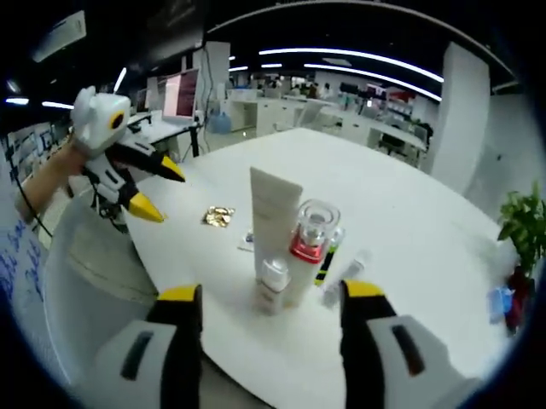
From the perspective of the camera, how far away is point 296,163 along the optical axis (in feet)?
2.145

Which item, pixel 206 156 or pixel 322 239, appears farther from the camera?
pixel 206 156

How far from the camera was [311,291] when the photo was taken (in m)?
0.257

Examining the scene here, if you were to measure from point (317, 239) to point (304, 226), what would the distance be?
0.019 metres

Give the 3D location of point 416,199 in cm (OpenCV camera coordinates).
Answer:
(53.9, -1.4, 49.9)

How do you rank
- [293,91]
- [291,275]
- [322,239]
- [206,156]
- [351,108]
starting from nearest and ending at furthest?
[322,239] → [291,275] → [206,156] → [351,108] → [293,91]

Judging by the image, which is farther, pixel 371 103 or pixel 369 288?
pixel 371 103

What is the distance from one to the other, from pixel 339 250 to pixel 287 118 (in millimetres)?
2651

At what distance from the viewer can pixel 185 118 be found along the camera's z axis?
0.624 m

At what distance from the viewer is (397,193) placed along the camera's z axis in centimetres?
52.1

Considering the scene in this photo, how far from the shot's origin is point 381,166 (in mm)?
713

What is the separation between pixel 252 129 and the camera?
12.735 ft

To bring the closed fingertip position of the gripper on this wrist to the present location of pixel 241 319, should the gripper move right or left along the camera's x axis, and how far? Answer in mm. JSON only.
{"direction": "left", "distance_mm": 54}

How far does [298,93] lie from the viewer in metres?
4.788

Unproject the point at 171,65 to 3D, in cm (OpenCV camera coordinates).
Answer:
(-280.3, -392.3, 332.2)

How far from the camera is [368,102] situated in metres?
3.744

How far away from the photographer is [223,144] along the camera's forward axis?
9.689ft

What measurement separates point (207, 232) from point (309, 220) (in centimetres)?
26.4

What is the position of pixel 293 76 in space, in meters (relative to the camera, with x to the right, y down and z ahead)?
(0.691, -3.984, 4.536)

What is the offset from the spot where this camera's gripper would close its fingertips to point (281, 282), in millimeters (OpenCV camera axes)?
(-1, 25, 41)

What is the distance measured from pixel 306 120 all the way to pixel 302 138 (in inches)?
44.67

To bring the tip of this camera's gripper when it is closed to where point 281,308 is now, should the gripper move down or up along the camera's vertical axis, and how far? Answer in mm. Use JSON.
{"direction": "down", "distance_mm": 100}

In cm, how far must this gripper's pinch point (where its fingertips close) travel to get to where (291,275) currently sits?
6.6

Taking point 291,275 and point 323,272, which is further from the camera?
point 323,272

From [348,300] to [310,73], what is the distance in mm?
6059

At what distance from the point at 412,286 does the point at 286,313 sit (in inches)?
10.14

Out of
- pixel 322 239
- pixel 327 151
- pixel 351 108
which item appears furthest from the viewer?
pixel 351 108
